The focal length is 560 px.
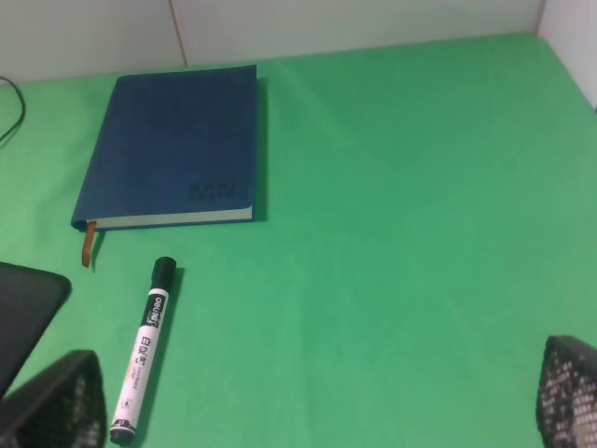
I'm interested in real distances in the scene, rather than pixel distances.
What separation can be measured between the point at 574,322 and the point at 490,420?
0.102 metres

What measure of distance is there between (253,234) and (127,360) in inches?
5.71

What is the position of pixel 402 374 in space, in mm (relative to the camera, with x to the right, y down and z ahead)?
(73, 101, 387)

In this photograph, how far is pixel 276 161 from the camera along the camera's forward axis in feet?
1.800

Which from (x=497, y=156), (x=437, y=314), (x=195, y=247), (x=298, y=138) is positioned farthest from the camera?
(x=298, y=138)

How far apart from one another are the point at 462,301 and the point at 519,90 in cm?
28.8

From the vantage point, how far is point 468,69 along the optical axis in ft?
2.070

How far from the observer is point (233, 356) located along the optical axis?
0.406 m

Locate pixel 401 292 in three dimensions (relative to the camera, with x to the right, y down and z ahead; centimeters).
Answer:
(8.1, 5.0, 43.3)

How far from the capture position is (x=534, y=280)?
431 millimetres

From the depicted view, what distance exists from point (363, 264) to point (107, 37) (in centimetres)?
41.6

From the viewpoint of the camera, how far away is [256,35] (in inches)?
26.06

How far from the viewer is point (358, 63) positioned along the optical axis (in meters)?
0.657

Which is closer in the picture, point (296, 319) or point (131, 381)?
point (131, 381)

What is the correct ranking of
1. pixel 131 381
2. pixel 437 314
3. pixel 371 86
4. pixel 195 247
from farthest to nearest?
pixel 371 86
pixel 195 247
pixel 437 314
pixel 131 381

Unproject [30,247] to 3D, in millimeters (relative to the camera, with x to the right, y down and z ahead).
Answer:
(-232, 17, 494)

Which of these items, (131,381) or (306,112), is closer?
(131,381)

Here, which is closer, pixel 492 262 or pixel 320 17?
pixel 492 262

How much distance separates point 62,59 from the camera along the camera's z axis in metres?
0.666

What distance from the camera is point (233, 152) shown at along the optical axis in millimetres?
533

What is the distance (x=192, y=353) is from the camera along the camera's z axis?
1.348 ft

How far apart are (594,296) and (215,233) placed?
11.91 inches

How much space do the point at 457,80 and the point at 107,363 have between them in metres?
0.456
